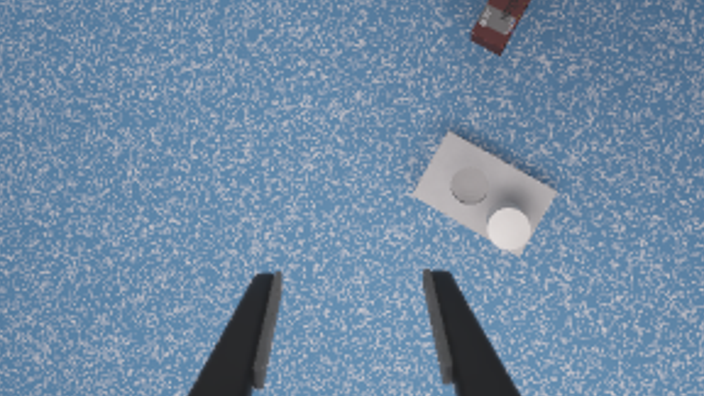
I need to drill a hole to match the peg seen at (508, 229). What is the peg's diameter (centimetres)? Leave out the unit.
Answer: 2.8
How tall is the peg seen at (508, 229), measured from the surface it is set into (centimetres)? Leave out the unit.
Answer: 4.4
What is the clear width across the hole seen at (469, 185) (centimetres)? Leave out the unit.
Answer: 2.8
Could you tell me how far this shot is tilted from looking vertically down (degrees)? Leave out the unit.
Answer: 13
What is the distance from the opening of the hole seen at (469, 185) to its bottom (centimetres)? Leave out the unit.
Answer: 1.0
